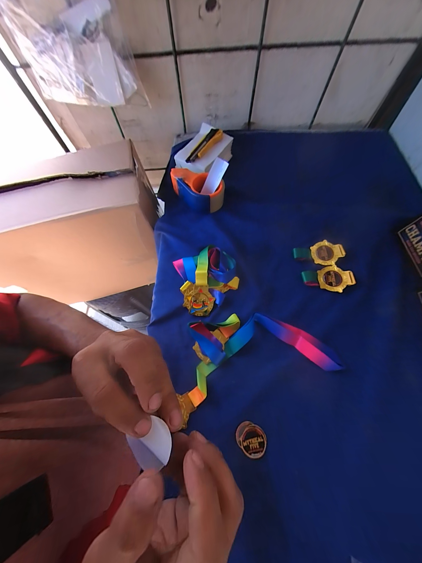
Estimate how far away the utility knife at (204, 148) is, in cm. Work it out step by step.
Edge pixels: (219, 129), (190, 163)
Real size across the view ≈ 12.6 cm
Size in the image = √((219 − 190)² + (163 − 129)²) = 45 px
Focal length ≈ 190 px
Distance from the camera = focal length × real size / size in the image = 190 × 12.6 / 45 = 53.2 cm
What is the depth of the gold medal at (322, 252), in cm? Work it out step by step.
Edge pixels: (293, 252), (345, 252)
Real size across the view ≈ 12.1 cm
Size in the image = 345 − 293 = 52 px
Distance from the camera = focal length × real size / size in the image = 190 × 12.1 / 52 = 44.2 cm
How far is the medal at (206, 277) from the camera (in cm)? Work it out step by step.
Edge pixels: (193, 256), (207, 316)
Real size across the view ≈ 13.6 cm
Size in the image = √((207 − 193)² + (316 − 256)²) = 62 px
Distance from the camera = focal length × real size / size in the image = 190 × 13.6 / 62 = 41.7 cm
